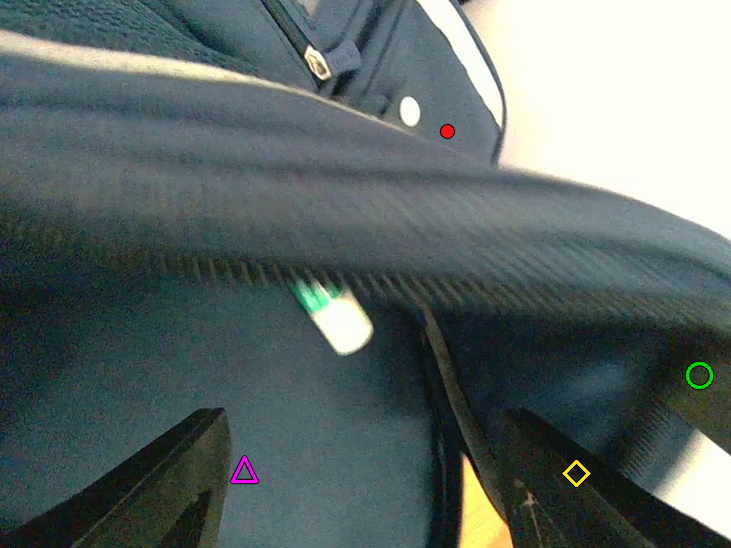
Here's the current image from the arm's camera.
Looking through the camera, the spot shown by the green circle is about 9 cm away.
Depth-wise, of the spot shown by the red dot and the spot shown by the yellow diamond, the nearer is the spot shown by the yellow diamond.
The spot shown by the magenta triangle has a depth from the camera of 16 cm.
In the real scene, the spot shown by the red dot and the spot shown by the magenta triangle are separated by 21 cm, point to point.
